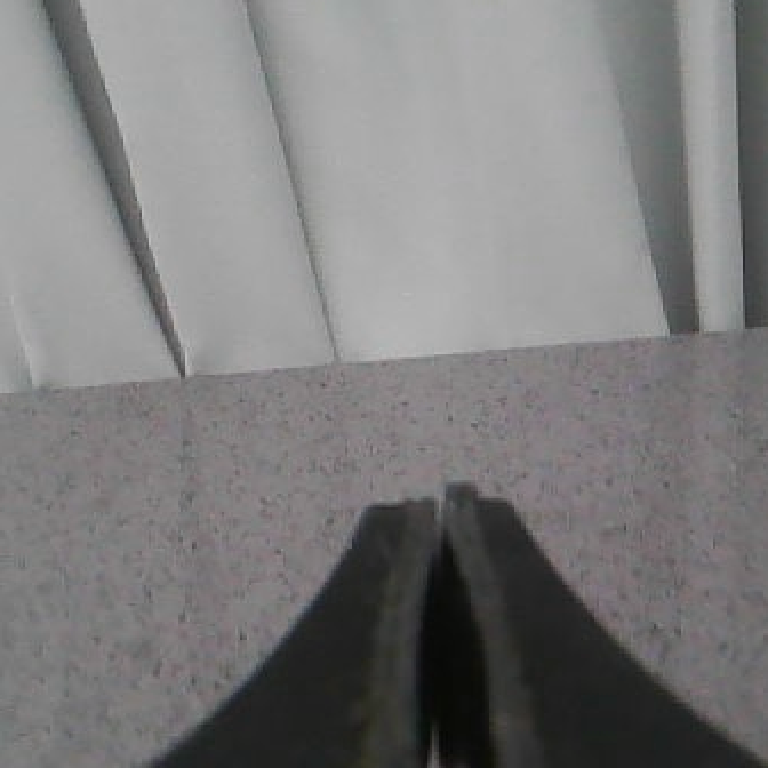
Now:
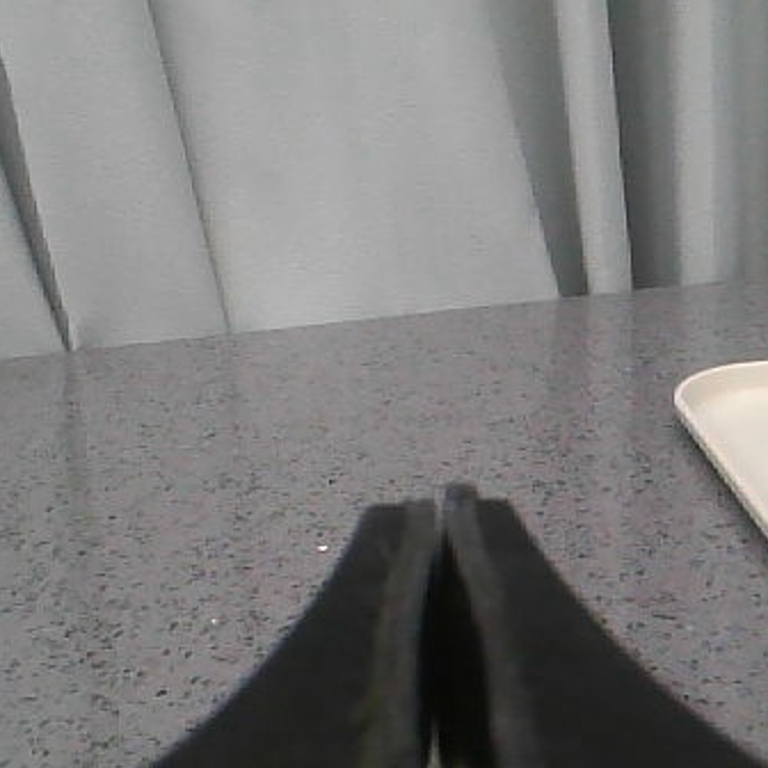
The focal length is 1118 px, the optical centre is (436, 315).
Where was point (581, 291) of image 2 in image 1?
[691, 327]
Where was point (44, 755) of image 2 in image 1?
out of view
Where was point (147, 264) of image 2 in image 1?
[256, 297]
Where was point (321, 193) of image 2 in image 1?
[428, 227]
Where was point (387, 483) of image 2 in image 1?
hidden
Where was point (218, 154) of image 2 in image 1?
[325, 187]
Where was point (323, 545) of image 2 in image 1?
hidden
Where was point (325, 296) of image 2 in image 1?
[431, 325]
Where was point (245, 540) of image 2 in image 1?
hidden
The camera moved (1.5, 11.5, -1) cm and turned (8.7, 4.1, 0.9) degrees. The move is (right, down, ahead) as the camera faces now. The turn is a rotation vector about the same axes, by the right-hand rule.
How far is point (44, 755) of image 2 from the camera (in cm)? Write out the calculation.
In image 1: out of view, so can't triangulate
Depth ≈ 28.4 cm
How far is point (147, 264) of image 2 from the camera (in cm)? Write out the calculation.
In image 1: (256, 297)
Lens distortion: small
Without the rotation = (256, 297) rotated by (-8.7, -4.1, -0.9) degrees = (172, 472)
Shift in y = 472 - 264 = 208 px
Pixels from centre = 472 - 315 = 157 px
Depth = (focal length · move down - pixels from centre · move ahead) / shift = (1118 · 11.5 - 157 · (-1)) / 208 = (12857 - (-157)) / 208 = 13014 / 208 = 62.6 cm
